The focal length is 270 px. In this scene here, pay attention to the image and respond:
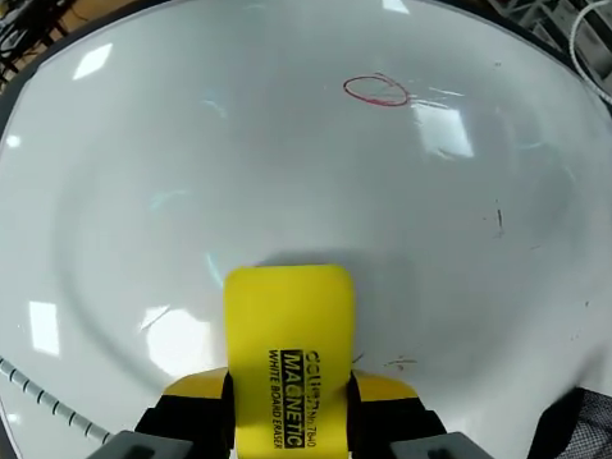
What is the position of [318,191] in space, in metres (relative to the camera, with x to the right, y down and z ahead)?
(0.006, -0.019, 0.133)

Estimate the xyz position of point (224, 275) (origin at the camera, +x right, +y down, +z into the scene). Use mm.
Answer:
(-39, 22, 123)

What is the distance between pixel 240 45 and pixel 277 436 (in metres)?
0.224

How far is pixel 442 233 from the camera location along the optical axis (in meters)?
0.132

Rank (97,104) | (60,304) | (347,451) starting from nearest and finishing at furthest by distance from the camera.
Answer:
(347,451)
(60,304)
(97,104)

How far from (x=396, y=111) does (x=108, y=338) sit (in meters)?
0.214

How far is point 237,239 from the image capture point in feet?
0.417

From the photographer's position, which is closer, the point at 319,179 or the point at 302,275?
the point at 302,275

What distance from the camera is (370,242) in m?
0.129

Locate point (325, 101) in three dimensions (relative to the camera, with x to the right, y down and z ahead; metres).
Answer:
(0.012, -0.075, 0.145)

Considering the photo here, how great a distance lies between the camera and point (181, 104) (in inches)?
5.61

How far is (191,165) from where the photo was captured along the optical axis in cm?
13.4

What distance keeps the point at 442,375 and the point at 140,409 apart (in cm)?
17.1

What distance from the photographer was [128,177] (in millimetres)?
132

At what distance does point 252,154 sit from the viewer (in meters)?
0.136

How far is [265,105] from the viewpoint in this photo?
0.143 meters

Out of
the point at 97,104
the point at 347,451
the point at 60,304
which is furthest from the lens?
the point at 97,104

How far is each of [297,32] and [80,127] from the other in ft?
0.575

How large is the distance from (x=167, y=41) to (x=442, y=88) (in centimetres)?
20.9

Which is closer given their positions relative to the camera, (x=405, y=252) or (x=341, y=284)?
(x=341, y=284)

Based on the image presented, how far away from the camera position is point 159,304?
119 mm

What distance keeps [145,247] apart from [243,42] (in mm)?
152
